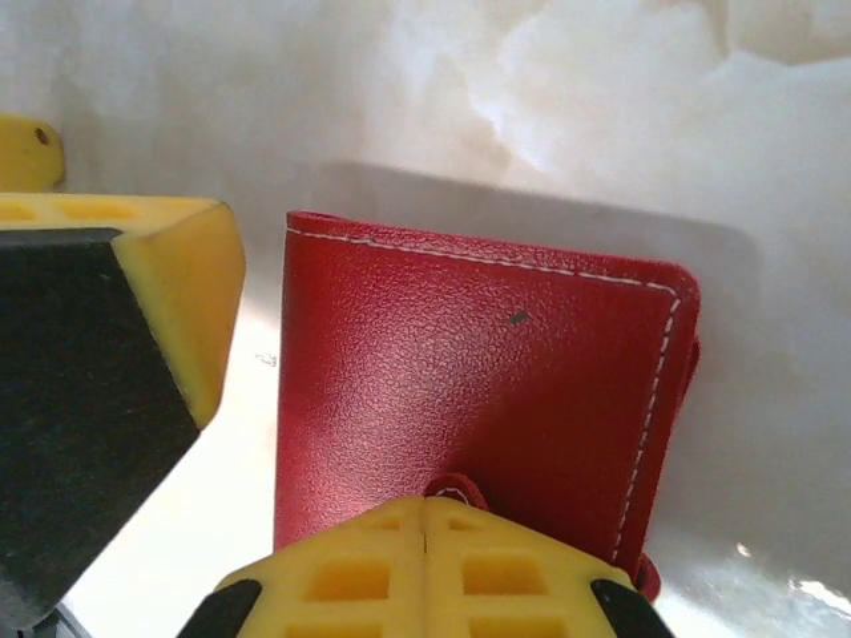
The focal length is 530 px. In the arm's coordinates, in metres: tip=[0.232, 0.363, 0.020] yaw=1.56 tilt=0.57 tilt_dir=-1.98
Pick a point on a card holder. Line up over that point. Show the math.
Card holder: at (479, 386)
Where the gripper would land: (470, 478)
Offset right in the picture ≈ 0.008 m
Offset up in the picture ≈ 0.027 m
Picture right, in the arm's axes = (cos(yaw), sin(yaw)) = (cos(1.56), sin(1.56)) = (0.011, 1.000)
Picture up, in the arm's axes = (-sin(yaw), cos(yaw)) = (-1.000, 0.011)
Move = offset right × picture right + offset up × picture up = 0.008 × (0.011, 1.000) + 0.027 × (-1.000, 0.011) = (-0.027, 0.008) m
Goal = tip + move = (0.232, 0.363) + (-0.027, 0.008) = (0.205, 0.371) m
Length of the move = √((-0.027)² + 0.008²) = 0.028 m
Lined up to begin with (within 0.02 m)? 0.028 ≥ 0.02, so no
